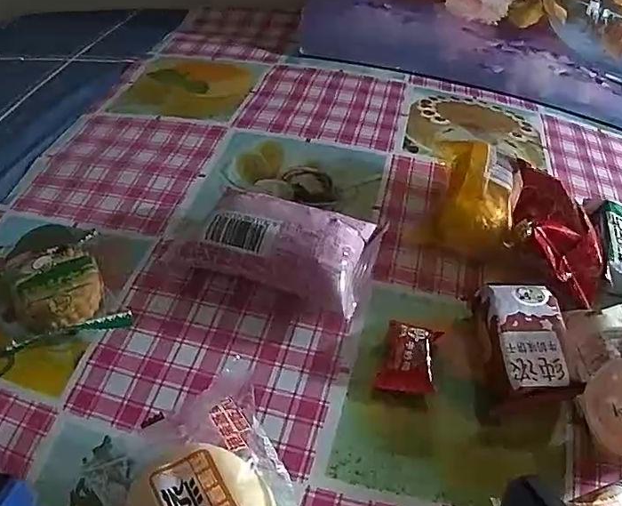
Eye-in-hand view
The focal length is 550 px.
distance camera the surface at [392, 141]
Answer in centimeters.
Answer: 40.5 centimeters
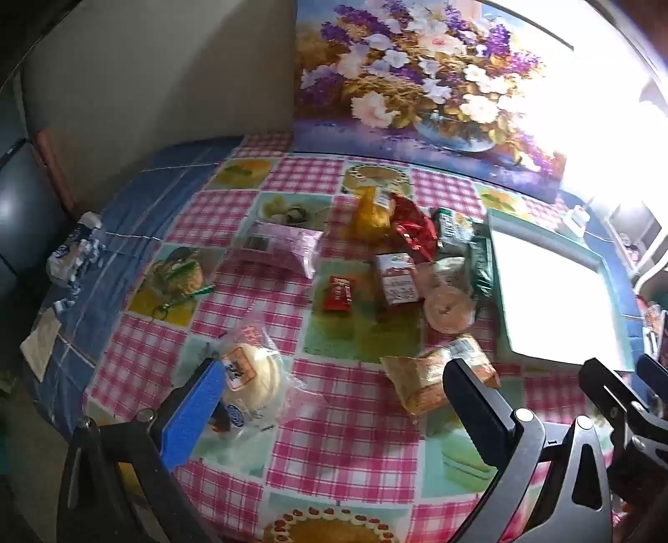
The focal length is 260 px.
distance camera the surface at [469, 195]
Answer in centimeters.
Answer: 39.1 centimeters
